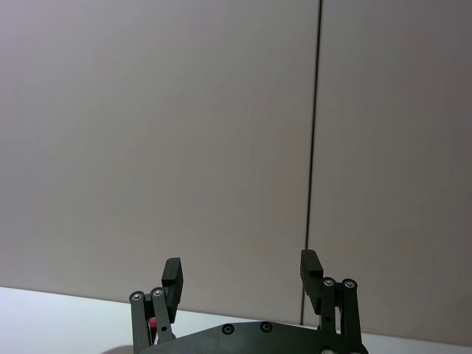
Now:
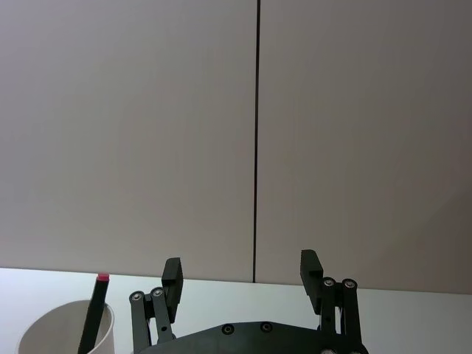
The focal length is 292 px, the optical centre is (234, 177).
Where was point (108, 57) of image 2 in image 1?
[161, 89]
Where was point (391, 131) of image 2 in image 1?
[467, 168]
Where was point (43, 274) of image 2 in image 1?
[83, 301]
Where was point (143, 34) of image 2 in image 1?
[197, 66]
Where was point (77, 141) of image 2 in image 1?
[125, 171]
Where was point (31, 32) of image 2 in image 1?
[89, 66]
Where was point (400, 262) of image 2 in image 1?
out of view
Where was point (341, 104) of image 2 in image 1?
[407, 138]
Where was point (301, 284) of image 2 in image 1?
hidden
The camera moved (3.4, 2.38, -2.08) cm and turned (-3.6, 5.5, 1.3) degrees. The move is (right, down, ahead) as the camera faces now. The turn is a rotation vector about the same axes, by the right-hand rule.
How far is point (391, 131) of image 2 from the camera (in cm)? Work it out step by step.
In image 1: (467, 168)
Lens distortion: small
Without the rotation = (467, 168) rotated by (3.6, -5.5, -1.3) degrees = (425, 146)
Parallax in x = 425 - 391 = 34 px
Pixels from centre = 425 - 234 = 191 px
Depth = (focal length × move right - pixels from centre × move ahead) / parallax = (292 × 3.4 - 191 × (-2.08)) / 34 = (992.8 - (-397.28)) / 34 = 1390.08 / 34 = 40.9 cm
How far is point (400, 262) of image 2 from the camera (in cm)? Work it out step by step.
In image 1: out of view, so can't triangulate
Depth by eye ≈ 48.2 cm
